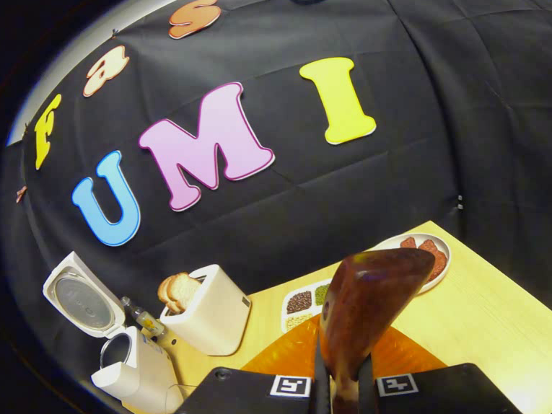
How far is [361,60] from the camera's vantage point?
550 mm

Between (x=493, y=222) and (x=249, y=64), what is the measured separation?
0.999 meters

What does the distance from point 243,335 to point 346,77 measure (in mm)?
846

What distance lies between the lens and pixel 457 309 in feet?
0.829

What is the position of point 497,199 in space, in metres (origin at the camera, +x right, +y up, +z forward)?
(0.693, 0.036, 0.481)

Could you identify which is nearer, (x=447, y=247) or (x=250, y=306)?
(x=447, y=247)

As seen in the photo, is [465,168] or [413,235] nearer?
[413,235]

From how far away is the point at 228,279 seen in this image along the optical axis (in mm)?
560

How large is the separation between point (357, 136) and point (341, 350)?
666 mm

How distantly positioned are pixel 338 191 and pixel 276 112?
12.58 inches

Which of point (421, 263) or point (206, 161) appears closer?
point (421, 263)

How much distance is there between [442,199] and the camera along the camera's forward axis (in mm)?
671

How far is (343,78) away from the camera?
0.573m

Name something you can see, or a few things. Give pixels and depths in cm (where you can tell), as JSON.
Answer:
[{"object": "cooker", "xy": [130, 373]}, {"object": "spoon", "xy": [369, 300], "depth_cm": 5.7}]

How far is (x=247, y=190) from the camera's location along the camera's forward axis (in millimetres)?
658

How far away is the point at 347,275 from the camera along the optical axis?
63 mm

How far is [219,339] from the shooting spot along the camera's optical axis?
0.412 metres

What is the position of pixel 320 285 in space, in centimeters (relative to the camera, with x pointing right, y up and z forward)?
(9.8, -21.2, 50.8)
